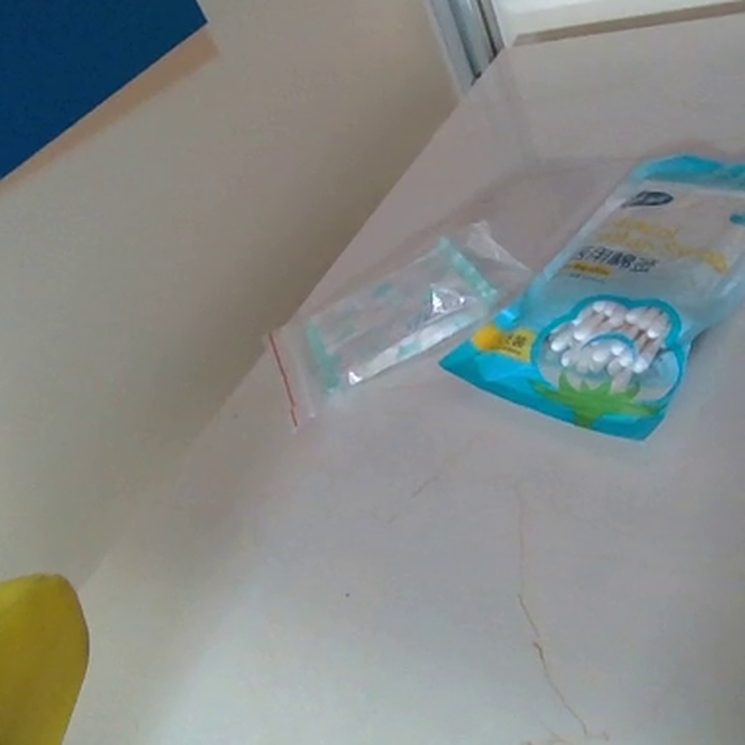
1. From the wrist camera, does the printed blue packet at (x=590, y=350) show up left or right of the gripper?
I'd say right.
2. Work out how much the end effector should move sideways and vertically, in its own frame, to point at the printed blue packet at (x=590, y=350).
Move 5.0 centimetres right and 6.1 centimetres down.
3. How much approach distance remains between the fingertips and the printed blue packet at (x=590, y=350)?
Approx. 18.9 centimetres.
